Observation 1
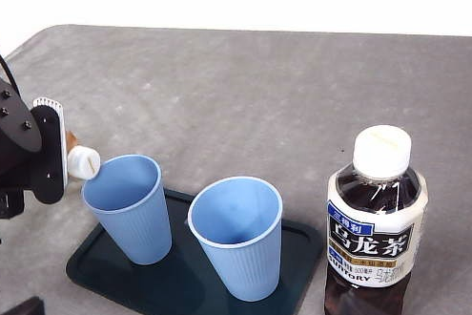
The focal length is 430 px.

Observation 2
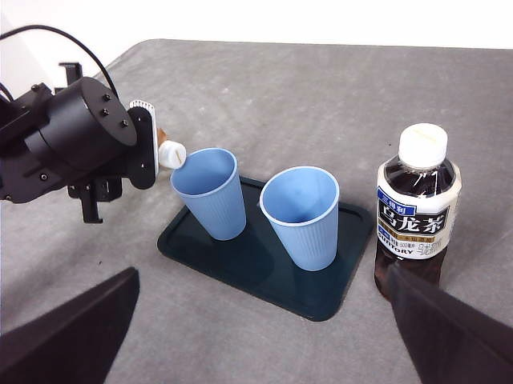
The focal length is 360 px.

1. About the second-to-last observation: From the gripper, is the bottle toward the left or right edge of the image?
right
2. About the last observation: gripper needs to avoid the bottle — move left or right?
left
